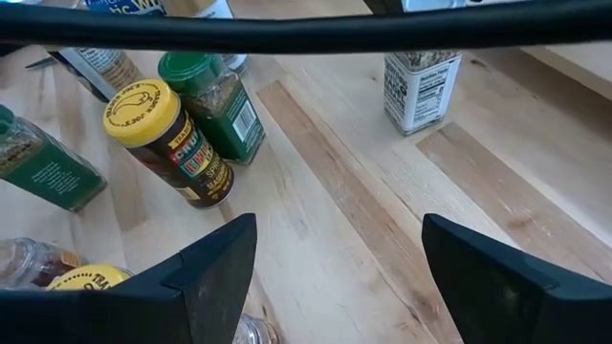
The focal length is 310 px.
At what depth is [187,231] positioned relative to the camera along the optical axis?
27.0 cm

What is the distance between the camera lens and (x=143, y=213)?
0.289 m

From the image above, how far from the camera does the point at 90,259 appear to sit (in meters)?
0.274

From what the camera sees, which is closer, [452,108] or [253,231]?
[253,231]

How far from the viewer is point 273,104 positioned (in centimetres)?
33.2

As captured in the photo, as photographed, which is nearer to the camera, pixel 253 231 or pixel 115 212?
pixel 253 231

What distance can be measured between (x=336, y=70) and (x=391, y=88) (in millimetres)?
108

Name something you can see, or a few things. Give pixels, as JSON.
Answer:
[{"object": "black cable", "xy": [306, 29]}]

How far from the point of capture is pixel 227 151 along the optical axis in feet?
0.901

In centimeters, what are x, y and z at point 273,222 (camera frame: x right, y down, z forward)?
(-3.3, 4.0, 26.1)

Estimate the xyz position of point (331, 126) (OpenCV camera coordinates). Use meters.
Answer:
(0.019, -0.047, 0.303)

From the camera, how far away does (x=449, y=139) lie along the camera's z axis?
271mm

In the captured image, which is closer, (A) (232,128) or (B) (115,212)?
(A) (232,128)

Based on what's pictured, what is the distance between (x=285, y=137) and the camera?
1.003 feet

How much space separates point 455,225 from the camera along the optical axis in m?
0.094

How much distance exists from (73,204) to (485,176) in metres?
0.373

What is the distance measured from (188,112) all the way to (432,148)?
203mm

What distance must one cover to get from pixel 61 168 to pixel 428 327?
0.323 metres
